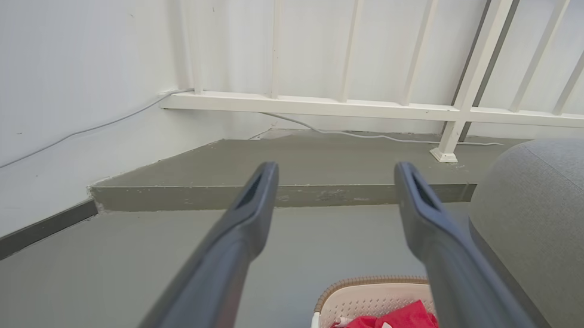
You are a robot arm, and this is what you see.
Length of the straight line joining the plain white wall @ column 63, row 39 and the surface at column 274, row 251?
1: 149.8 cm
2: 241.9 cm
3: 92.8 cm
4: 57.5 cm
4: 57.5 cm
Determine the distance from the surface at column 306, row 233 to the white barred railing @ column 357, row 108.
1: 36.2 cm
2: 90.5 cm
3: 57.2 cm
1: 36.2 cm
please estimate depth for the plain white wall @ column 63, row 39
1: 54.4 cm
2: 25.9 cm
1: 54.4 cm
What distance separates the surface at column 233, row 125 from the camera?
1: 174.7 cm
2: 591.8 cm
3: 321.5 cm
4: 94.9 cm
4: 94.9 cm
